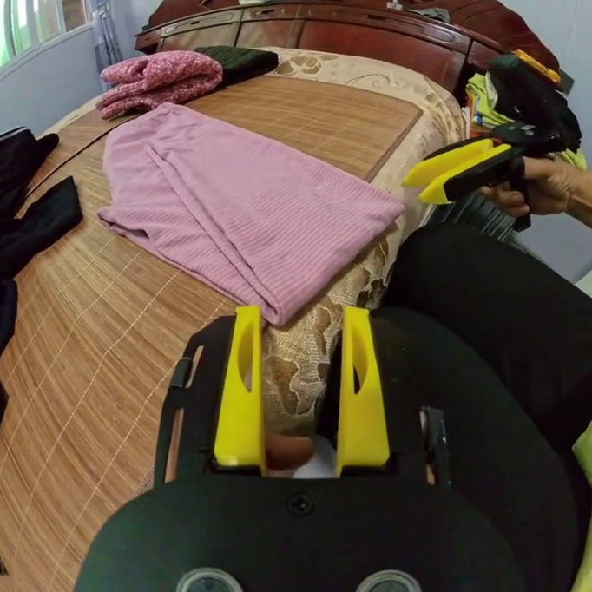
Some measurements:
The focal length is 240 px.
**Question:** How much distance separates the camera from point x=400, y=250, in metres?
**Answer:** 0.378m

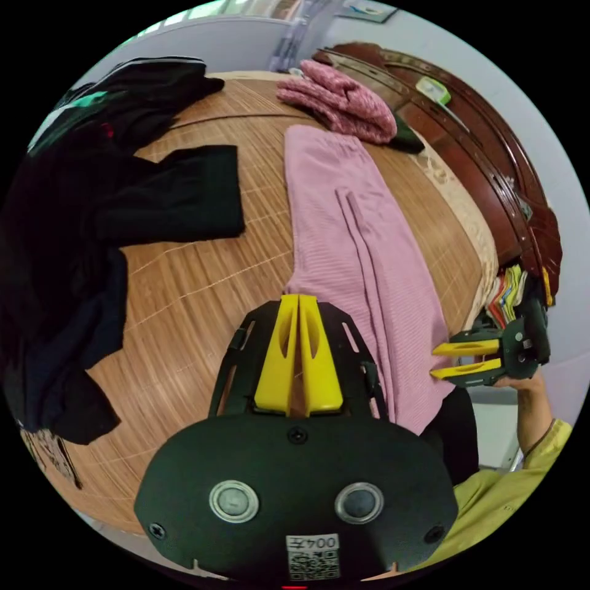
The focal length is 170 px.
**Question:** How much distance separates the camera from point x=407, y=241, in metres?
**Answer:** 0.349m

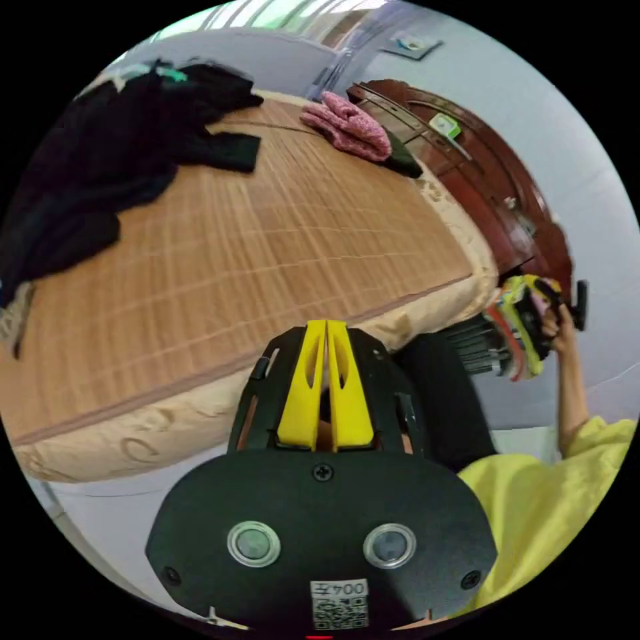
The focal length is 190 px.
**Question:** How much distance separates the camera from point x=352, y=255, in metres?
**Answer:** 0.403m

